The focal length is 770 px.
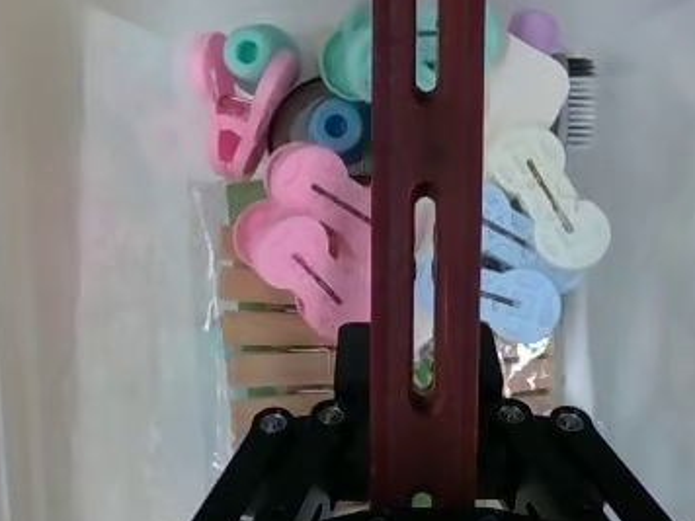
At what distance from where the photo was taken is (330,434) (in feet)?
0.488

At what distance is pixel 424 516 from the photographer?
0.124 meters

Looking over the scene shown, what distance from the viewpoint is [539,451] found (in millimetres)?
144

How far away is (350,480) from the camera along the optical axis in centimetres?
15.1

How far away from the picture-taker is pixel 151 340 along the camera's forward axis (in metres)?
0.310
